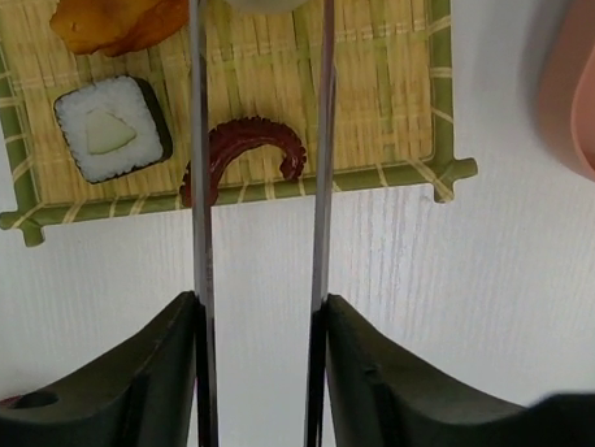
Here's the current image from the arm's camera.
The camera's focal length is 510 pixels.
1. Going by the picture, should the food at [122, 13] be shifted left or right to make it more off-centre?
left
2. Is the sushi roll at [111, 121] neither right of the centre nor in the exact middle of the photo?
yes
3. As the wrist camera sees it, which direction, right or left, takes the gripper away from contact with the food at [122, 13]?
right
